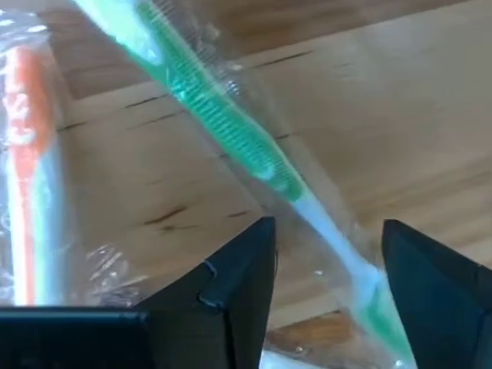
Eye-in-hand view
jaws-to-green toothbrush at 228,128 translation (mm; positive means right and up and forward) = [-27, 35, -5]
